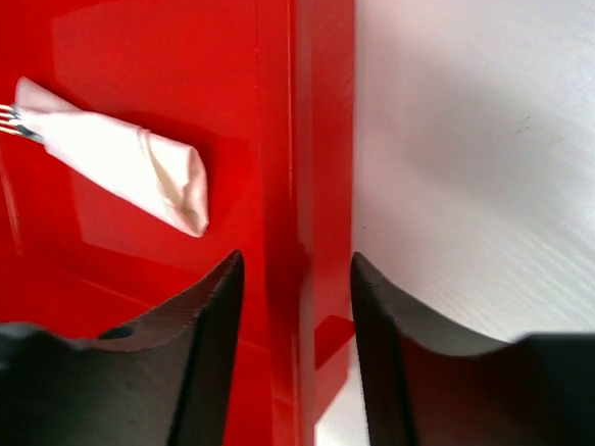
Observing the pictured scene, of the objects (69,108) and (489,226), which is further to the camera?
(69,108)

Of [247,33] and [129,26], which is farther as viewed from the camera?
[129,26]

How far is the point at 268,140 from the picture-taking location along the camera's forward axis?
0.13m

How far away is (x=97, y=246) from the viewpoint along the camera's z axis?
338mm

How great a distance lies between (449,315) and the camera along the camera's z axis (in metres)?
0.18

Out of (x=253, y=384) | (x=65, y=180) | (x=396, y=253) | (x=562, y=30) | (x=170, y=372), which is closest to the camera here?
(x=170, y=372)

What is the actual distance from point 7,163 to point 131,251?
184 mm

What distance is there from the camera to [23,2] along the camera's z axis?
31.4cm

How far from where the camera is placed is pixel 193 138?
24.6cm

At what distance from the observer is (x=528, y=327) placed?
6.52 inches

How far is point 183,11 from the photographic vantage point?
0.23m

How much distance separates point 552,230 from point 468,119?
5.4 cm

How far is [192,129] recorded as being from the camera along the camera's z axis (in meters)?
0.25

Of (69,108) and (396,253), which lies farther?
(69,108)

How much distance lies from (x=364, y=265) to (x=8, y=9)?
37.7 cm

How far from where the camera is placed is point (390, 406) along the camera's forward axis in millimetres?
87

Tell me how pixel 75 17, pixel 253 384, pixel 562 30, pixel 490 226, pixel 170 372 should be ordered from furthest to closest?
pixel 75 17 → pixel 253 384 → pixel 490 226 → pixel 562 30 → pixel 170 372

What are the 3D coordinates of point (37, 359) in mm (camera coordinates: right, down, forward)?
(-26, 14, 40)

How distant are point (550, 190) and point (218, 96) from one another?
174 millimetres

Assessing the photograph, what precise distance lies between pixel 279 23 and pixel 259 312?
171 millimetres

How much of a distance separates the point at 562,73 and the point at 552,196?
45 mm

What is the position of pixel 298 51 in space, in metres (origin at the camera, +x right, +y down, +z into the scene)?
(0.000, -0.051, 0.118)

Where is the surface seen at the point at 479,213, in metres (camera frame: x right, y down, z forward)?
(0.077, -0.004, 0.167)
